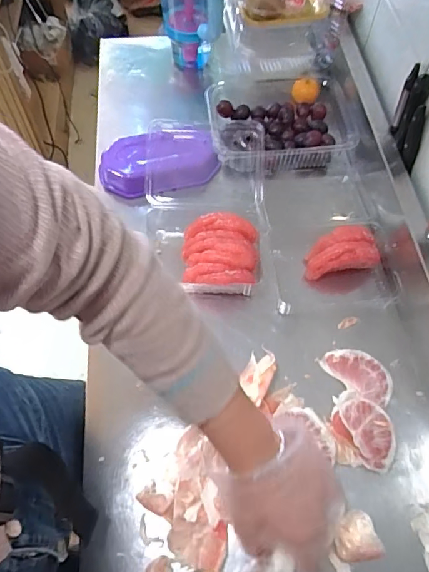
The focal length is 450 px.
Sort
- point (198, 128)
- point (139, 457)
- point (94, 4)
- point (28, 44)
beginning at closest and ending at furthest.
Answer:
point (139, 457) < point (198, 128) < point (28, 44) < point (94, 4)

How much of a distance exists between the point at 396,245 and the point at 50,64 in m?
1.567

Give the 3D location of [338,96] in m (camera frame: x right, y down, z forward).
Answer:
(0.211, -0.324, 0.779)

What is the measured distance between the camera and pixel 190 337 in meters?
0.371

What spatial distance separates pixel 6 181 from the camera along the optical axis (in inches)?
9.59

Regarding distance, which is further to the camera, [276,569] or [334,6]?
[334,6]

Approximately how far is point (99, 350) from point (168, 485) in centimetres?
18.4

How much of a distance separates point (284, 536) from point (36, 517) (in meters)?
0.217

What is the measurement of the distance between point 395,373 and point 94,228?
0.453 m

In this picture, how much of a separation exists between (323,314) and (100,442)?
32.0 centimetres

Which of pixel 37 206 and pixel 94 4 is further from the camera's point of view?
pixel 94 4

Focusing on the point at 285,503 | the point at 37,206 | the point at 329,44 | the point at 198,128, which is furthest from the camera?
the point at 329,44

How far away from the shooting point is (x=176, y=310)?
1.186 ft

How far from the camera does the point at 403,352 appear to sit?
1.926 ft

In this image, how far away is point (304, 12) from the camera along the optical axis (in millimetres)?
755

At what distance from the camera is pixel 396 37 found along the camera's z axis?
0.739m

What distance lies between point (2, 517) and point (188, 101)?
0.781 m

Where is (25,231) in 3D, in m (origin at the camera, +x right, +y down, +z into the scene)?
(-0.107, -0.031, 0.257)

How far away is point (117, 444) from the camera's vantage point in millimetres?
534

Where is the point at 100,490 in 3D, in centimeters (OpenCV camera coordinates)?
(-12.8, 23.0, 51.2)

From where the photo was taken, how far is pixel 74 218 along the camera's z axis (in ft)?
0.938

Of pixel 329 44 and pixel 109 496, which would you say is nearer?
pixel 109 496

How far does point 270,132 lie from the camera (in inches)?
30.16
